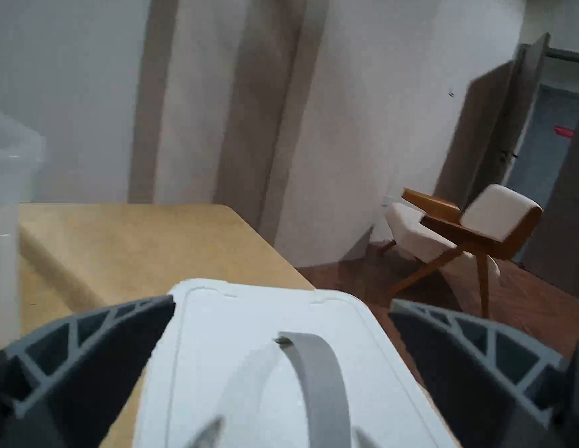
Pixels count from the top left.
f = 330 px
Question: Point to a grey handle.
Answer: (322, 402)

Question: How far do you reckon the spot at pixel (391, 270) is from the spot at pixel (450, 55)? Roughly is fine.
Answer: 1.7 metres

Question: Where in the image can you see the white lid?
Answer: (266, 425)

